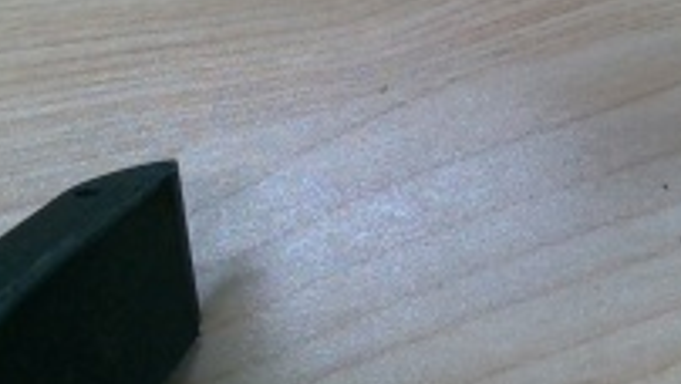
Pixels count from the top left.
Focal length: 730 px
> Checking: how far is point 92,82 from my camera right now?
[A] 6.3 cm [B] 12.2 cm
B
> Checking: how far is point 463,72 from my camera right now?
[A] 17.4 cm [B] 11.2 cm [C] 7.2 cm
B
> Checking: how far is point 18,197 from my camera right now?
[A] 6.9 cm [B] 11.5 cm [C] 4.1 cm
B
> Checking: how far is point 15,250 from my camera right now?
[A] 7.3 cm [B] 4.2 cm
A
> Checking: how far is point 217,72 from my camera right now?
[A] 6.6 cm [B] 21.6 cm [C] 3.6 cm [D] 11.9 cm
D
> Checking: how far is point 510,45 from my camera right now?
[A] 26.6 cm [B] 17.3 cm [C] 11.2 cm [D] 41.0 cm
C
